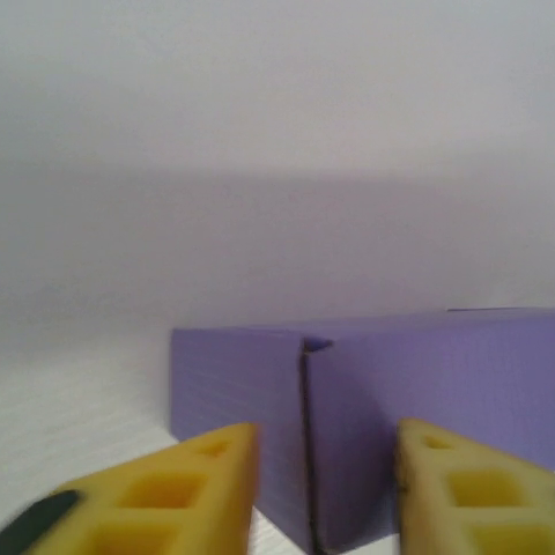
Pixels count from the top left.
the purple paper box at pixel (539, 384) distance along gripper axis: 3.6 centimetres
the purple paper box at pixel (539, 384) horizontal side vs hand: Right
